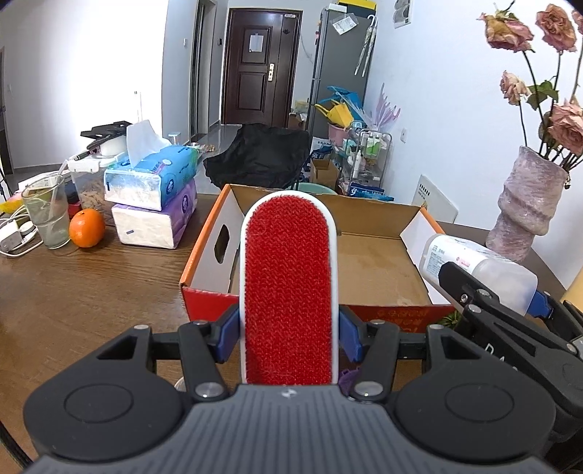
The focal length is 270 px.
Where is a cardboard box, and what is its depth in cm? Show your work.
Pixel: (324, 173)
Edge pixels: (310, 168), (338, 176)
Apparent size = √((338 - 310)² + (176 - 168)²) = 29 px
True size ≈ 23.0 cm
Distance from the camera = focal length × true size / apparent size = 270 × 23.0 / 29 = 214.1 cm
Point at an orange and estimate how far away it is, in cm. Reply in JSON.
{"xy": [87, 224], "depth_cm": 32.8}
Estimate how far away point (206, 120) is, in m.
3.453
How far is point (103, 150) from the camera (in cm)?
35.0
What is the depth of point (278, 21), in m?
3.234
